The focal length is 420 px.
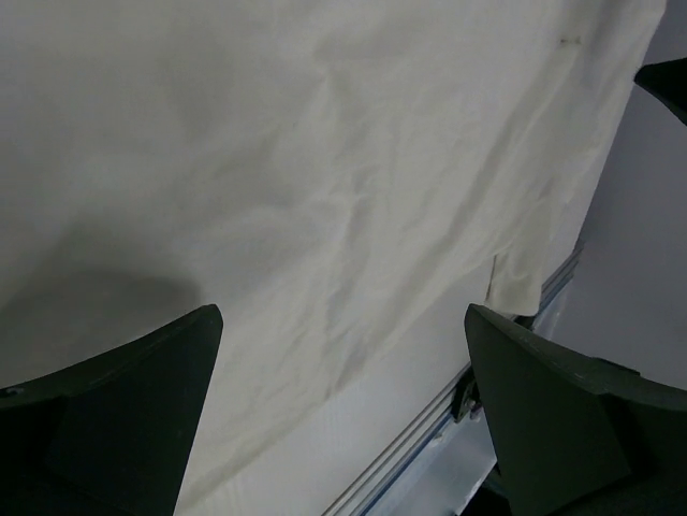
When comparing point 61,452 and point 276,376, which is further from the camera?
point 276,376

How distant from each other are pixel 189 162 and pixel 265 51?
43mm

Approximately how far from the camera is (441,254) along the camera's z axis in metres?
0.29

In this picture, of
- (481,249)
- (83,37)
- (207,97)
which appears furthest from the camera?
(481,249)

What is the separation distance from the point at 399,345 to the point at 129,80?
23.4cm

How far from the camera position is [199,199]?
0.447 feet

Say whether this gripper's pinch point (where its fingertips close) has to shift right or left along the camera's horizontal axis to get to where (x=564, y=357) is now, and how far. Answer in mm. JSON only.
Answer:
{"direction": "right", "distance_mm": 51}

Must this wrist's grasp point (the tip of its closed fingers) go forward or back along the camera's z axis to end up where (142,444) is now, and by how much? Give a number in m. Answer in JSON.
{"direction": "back", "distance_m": 0.056}

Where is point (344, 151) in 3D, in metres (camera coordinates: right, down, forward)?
(-0.001, -0.048, 0.177)

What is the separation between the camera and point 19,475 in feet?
0.20

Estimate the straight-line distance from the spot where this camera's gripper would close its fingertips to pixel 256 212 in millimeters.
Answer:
49

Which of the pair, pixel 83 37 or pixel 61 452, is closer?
pixel 61 452

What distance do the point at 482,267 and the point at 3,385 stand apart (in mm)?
328

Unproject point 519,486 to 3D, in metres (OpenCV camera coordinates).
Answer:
(0.043, 0.055, 0.105)

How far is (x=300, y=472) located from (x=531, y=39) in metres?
0.31

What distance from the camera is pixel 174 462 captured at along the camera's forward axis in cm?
11.1

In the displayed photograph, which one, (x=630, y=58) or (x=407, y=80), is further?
(x=630, y=58)

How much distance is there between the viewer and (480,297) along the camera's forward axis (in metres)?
0.39

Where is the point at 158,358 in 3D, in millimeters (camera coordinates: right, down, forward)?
(-45, 23, 101)

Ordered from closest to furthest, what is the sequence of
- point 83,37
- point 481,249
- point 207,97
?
point 83,37 < point 207,97 < point 481,249

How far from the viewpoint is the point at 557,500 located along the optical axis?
85mm

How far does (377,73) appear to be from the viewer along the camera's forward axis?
0.17m

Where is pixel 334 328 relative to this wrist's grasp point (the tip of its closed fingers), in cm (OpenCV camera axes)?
(-0.5, 1.7, 7.6)

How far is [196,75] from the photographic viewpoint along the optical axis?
0.12m

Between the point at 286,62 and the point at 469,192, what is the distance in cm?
17.6

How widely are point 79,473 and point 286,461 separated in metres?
0.19

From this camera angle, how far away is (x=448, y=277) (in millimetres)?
311
